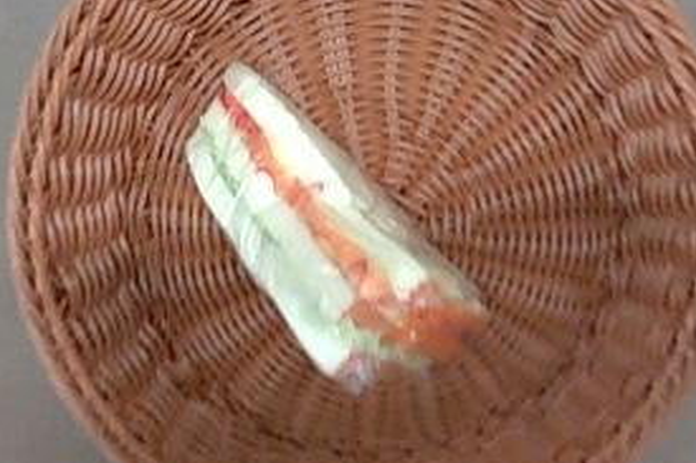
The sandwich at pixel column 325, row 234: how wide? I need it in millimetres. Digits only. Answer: 56
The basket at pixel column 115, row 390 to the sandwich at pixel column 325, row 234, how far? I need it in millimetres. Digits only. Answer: 137
